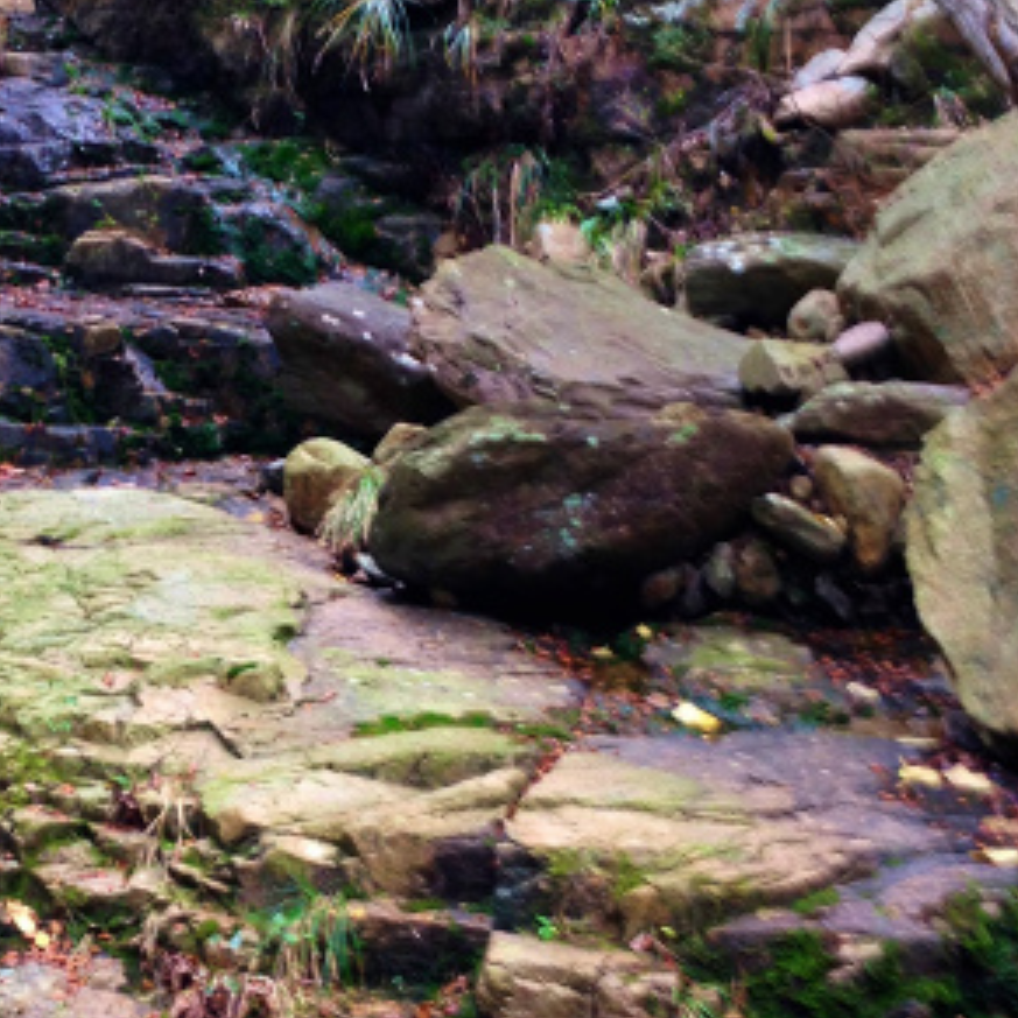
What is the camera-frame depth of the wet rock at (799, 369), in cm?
654.3
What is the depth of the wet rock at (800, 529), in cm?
607.0
